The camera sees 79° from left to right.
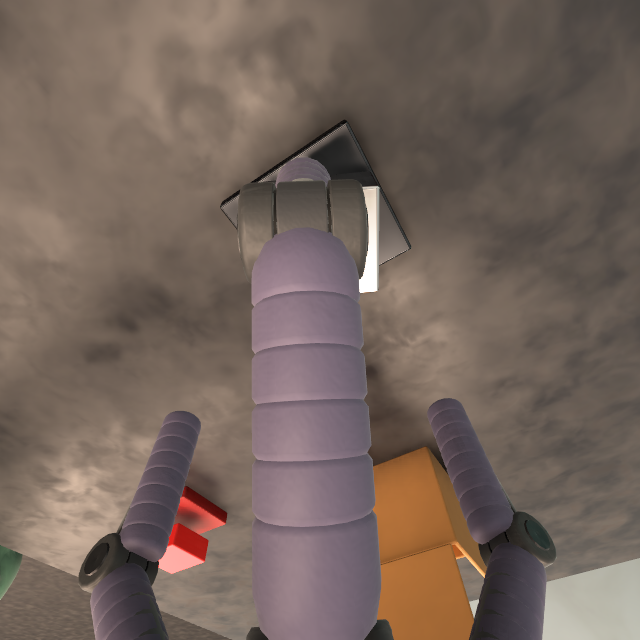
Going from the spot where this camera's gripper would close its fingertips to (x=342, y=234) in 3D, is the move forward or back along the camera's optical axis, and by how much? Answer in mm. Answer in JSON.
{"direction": "back", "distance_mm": 85}

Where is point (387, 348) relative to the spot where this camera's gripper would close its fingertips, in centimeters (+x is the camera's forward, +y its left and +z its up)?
(18.5, -5.8, -1.1)

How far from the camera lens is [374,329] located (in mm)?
305

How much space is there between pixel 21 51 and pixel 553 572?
0.83m

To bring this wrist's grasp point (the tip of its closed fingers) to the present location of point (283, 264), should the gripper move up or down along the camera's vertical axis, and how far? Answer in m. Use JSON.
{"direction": "up", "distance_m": 0.019}

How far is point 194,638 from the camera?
126.23 inches

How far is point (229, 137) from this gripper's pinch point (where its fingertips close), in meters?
0.15

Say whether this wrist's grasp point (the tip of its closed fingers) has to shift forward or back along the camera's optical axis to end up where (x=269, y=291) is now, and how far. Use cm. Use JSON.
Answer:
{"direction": "back", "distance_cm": 8.8}

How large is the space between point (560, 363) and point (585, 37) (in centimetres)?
24.0

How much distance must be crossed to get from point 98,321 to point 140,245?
0.08 metres

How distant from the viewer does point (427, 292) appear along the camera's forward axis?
0.29 m

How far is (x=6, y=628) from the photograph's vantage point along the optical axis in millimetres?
2913

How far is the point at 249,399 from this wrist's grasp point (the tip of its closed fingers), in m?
0.23

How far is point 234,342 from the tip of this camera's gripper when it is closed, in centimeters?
18.7

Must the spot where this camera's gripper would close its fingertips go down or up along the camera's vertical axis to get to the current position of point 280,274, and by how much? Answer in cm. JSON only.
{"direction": "up", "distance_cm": 1.7}

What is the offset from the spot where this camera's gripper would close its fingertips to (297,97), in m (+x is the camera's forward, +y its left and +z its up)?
(0.078, 0.010, 0.134)

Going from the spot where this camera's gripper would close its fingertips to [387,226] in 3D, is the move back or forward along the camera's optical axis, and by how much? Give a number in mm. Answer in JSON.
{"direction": "forward", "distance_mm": 113}

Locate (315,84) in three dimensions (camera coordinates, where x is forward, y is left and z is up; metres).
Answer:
(0.208, 0.002, 0.127)

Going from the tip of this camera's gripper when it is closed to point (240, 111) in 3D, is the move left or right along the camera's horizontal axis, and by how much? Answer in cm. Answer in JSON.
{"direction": "left", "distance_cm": 4.1}

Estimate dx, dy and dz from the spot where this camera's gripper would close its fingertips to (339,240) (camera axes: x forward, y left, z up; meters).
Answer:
(-0.085, -0.005, 0.022)
